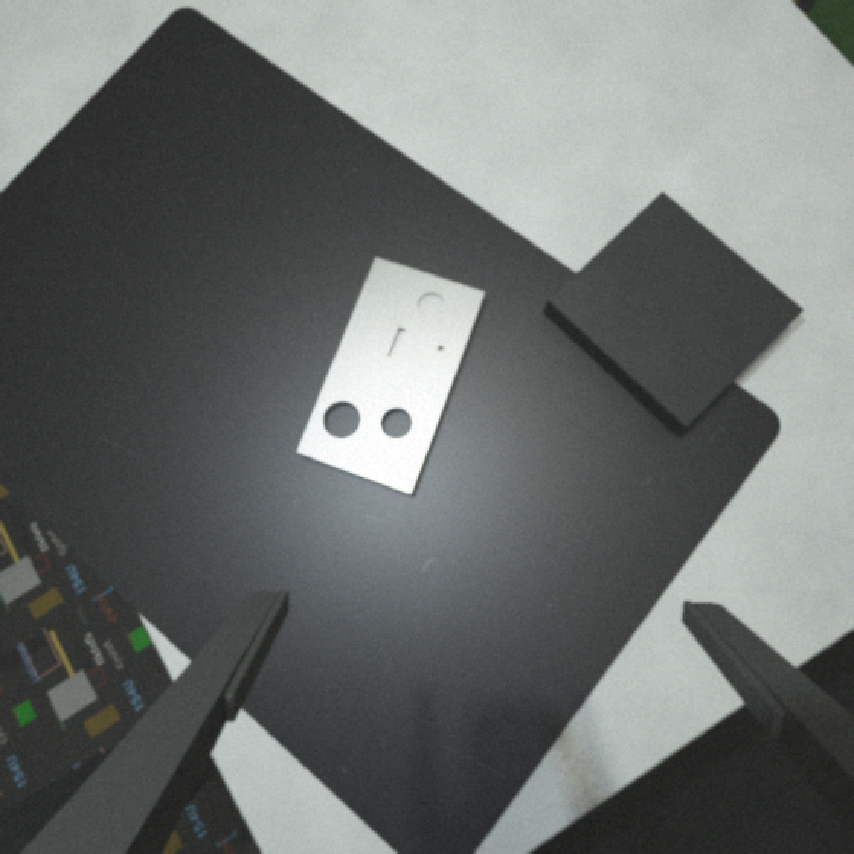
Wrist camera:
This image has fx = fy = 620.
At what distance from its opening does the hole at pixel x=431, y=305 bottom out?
0.5 cm

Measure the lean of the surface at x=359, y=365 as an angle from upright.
90°

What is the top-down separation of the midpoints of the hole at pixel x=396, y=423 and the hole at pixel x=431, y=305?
9.1 cm

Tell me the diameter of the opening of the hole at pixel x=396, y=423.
2.4 cm

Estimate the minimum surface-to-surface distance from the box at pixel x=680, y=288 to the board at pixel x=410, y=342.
4.5 cm

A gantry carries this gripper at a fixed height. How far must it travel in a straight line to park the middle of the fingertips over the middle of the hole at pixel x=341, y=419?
13.4 cm

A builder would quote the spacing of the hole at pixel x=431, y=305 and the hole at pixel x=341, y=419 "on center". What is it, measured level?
10.6 cm

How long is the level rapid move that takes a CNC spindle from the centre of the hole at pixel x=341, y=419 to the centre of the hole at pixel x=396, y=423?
3.9 cm

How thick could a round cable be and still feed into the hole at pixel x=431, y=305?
2.0 cm

